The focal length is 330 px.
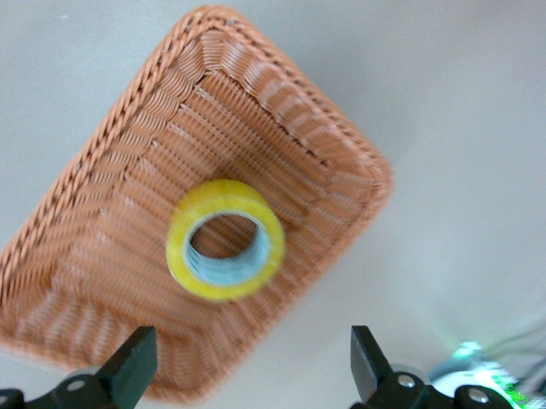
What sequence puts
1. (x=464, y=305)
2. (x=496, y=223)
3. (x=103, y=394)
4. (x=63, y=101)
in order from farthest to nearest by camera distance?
(x=464, y=305) → (x=496, y=223) → (x=63, y=101) → (x=103, y=394)

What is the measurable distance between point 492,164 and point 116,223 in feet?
1.502

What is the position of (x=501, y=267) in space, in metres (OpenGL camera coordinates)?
(0.345, -0.091, -0.501)

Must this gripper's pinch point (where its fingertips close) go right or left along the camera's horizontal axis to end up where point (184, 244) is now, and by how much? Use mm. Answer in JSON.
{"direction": "left", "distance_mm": 73}

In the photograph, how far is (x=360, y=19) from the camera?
324mm

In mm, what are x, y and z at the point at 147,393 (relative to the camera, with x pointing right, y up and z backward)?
(-133, -192, -340)

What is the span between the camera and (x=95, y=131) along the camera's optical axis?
0.799ft

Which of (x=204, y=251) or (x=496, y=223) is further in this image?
(x=496, y=223)

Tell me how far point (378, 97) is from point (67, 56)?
29.7 centimetres

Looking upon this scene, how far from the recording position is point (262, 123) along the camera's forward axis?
0.330 metres

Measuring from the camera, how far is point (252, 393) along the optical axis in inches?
18.17

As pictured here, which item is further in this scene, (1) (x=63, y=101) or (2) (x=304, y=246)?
(2) (x=304, y=246)

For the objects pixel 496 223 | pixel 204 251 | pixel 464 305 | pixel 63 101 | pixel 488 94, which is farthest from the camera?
pixel 464 305

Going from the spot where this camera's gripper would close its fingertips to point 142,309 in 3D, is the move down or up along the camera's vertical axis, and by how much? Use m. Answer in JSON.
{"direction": "down", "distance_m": 0.052}

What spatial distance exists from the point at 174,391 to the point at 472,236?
1.416ft

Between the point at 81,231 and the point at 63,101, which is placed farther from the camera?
the point at 81,231

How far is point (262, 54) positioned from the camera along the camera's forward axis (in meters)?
0.257

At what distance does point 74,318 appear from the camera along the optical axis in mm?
332

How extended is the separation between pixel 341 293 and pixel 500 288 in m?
0.278

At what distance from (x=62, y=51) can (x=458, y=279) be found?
550 mm

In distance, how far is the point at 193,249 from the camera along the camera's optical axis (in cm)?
35.2

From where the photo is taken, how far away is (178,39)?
0.769 feet

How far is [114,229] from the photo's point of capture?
0.328m

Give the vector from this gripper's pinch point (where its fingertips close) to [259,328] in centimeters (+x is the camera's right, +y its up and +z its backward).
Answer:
(-0.7, -6.6, -18.8)

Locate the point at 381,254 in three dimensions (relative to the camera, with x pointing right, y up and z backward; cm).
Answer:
(13.9, -6.1, -43.3)

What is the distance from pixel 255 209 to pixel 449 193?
0.273m

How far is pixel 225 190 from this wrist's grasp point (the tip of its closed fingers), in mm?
167
